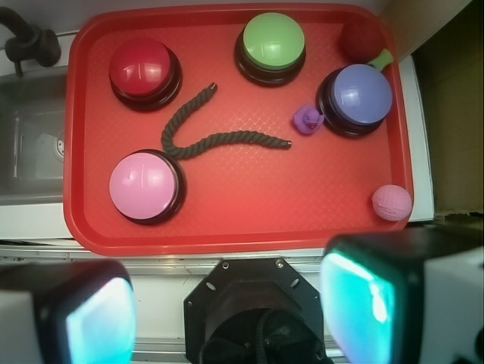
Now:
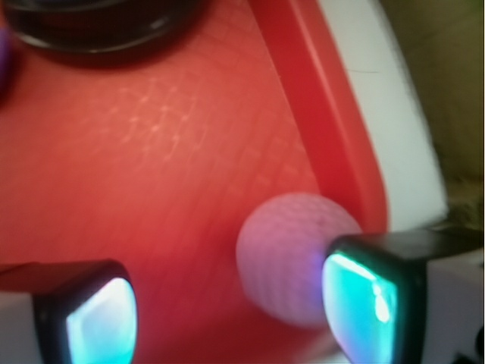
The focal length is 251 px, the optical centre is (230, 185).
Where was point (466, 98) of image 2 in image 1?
[448, 176]
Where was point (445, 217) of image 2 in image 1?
[431, 218]
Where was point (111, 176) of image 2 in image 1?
[328, 166]
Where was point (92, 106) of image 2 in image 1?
[329, 143]
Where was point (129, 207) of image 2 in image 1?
[331, 177]
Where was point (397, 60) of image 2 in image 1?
[427, 157]
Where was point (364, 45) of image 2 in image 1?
[416, 149]
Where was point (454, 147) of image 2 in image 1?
[440, 193]
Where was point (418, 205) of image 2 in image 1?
[422, 210]
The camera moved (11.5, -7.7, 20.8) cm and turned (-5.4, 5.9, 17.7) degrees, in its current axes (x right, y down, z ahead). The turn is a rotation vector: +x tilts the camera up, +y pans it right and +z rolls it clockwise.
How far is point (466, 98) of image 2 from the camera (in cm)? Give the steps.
Same point in image 1: (448, 176)
Lens distortion: too large to triangulate
Depth ≈ 9.7 cm
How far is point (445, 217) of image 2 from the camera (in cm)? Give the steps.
Same point in image 1: (431, 218)
Lens distortion: too large to triangulate
Depth ≈ 11.3 cm
